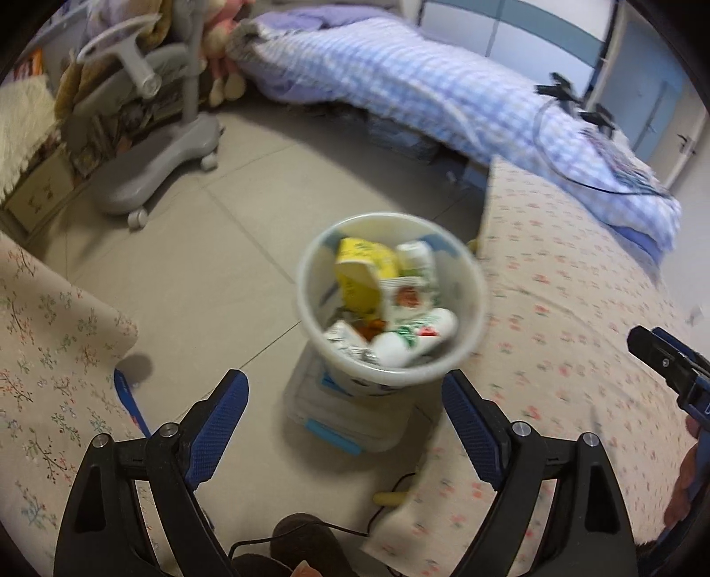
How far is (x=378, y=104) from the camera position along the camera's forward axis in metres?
0.618

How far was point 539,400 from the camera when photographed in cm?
19.1

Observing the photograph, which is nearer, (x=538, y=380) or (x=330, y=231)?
(x=538, y=380)

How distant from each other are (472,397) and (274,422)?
1.512 feet

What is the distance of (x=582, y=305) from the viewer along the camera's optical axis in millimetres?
245

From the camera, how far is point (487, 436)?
0.061 metres

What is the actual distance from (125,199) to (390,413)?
0.881m

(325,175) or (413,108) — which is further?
(325,175)

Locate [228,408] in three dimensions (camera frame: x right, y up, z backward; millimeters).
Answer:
(-39, -35, -80)

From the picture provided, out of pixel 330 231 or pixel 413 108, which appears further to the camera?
pixel 413 108

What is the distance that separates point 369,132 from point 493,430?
107.0 centimetres

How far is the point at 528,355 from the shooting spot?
0.704ft

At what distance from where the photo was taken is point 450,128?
518 millimetres

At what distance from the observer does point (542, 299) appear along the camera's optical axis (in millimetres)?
247

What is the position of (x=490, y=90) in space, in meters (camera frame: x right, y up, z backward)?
(0.326, 0.478, -0.422)

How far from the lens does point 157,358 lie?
483 mm

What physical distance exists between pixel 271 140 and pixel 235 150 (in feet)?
0.487

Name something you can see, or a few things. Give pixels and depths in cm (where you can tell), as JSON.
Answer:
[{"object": "blue checked cover", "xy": [422, 80], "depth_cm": 49.6}, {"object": "white drink bottle", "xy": [412, 337], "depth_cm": 25.7}, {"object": "floral cloth", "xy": [45, 355]}, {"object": "white round trash bin", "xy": [396, 376], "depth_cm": 20.8}, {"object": "yellow carton", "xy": [362, 270], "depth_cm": 27.4}]
